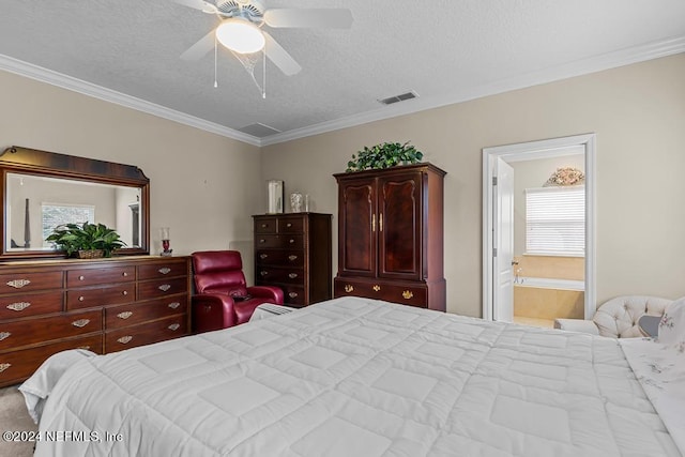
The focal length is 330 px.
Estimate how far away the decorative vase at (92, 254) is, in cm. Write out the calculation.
Edges: (78, 254), (104, 253)
Real span ≈ 24.8 cm
Span in pixels = √((104 − 78)² + (254 − 253)²) = 26 px
Depth = focal length × real span ÷ span in pixels = 330 × 24.8 ÷ 26 = 314.8 cm
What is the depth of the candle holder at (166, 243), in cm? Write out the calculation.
Edges: (166, 227), (166, 256)
Real span ≈ 33.9 cm
Span in pixels = 256 − 227 = 29 px
Depth = focal length × real span ÷ span in pixels = 330 × 33.9 ÷ 29 = 385.8 cm
